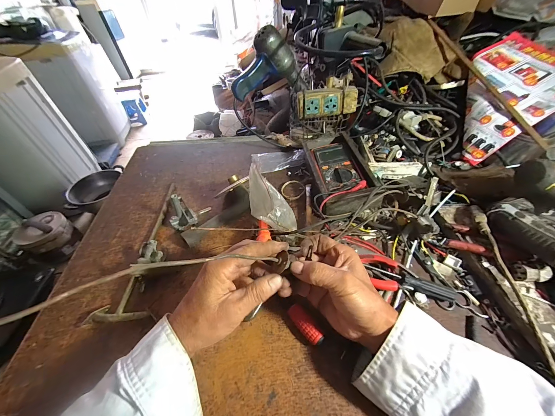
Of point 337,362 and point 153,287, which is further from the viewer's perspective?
point 153,287

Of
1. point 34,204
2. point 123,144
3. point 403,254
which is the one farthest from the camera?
point 123,144

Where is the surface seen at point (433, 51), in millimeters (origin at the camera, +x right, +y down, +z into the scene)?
(375, -376, 568)

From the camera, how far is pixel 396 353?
0.777 ft

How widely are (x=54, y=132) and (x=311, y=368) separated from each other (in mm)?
1846

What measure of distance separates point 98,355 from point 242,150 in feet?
1.57

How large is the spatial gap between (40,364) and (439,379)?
1.495 feet

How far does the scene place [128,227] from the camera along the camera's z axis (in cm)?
44.2

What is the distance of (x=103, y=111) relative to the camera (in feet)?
6.10

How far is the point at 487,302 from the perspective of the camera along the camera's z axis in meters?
0.34

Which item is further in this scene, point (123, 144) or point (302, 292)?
point (123, 144)

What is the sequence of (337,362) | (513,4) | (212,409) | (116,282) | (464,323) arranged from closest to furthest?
1. (212,409)
2. (337,362)
3. (464,323)
4. (116,282)
5. (513,4)

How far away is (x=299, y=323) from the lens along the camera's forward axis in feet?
1.02

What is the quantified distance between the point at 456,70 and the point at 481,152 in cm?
24.5

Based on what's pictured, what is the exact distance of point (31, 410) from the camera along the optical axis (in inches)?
10.39

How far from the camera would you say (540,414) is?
21.6 centimetres

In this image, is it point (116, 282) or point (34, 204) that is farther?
point (34, 204)

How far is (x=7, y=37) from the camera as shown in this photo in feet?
4.89

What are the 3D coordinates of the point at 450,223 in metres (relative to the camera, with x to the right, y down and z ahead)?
(0.300, 0.027, 0.409)

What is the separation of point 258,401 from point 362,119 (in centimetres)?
61.5

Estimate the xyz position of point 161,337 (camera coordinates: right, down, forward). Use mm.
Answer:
(-112, 125, 228)

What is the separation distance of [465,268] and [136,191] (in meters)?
0.64

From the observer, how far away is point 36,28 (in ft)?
4.86
